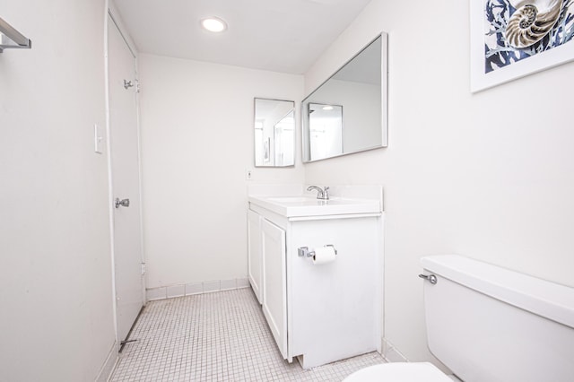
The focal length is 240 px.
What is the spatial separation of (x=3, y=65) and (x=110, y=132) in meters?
0.78

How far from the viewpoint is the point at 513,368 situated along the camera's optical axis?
64 cm

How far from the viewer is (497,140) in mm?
827

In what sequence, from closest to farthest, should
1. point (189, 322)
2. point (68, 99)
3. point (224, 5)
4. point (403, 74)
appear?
point (68, 99) → point (403, 74) → point (224, 5) → point (189, 322)

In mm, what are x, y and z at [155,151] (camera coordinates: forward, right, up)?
(2049, -1130, 343)

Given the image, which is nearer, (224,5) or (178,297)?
(224,5)

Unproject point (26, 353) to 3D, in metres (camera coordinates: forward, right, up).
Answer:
(0.69, -0.75, -0.47)

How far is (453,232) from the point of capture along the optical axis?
38.7 inches

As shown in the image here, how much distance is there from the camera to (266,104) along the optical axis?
2.33 meters

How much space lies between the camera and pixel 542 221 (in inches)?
28.5

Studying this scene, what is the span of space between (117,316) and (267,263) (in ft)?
3.01

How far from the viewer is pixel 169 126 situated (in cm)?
208

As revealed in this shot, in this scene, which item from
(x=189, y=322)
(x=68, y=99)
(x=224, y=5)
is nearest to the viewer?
(x=68, y=99)

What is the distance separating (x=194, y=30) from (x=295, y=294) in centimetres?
190

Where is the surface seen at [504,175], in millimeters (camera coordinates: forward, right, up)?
(811, 740, 53)

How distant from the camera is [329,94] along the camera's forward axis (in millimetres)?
1911

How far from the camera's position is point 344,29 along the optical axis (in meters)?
1.71

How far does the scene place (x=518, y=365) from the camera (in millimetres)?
627

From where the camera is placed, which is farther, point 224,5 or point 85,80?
point 224,5

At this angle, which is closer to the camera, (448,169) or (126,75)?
(448,169)

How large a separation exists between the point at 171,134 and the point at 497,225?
2.24m

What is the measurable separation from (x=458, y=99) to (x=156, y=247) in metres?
2.31

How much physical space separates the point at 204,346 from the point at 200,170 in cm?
137
